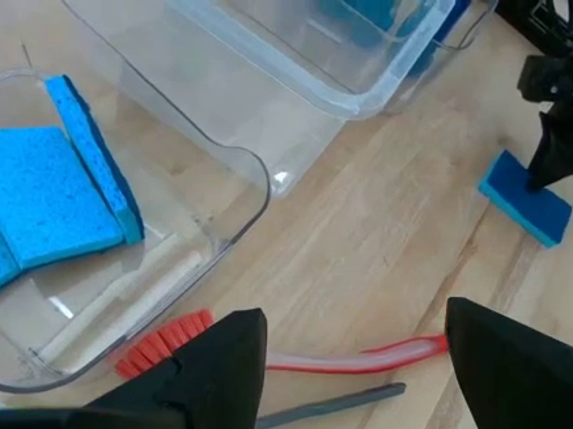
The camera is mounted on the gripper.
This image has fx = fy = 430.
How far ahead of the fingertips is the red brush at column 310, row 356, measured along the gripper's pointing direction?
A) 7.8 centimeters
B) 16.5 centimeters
B
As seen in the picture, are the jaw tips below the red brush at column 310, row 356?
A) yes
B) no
B
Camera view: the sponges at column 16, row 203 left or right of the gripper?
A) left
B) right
A
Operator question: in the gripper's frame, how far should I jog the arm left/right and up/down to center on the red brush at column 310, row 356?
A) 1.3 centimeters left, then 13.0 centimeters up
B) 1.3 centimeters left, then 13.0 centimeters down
B
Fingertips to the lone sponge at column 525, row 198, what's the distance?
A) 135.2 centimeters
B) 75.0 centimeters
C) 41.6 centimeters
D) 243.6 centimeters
C
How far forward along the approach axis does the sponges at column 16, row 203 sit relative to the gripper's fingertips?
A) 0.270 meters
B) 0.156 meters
B
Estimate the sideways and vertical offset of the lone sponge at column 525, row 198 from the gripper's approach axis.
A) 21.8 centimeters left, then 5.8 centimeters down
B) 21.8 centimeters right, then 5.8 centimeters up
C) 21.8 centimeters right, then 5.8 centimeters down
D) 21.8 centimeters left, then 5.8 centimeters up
C
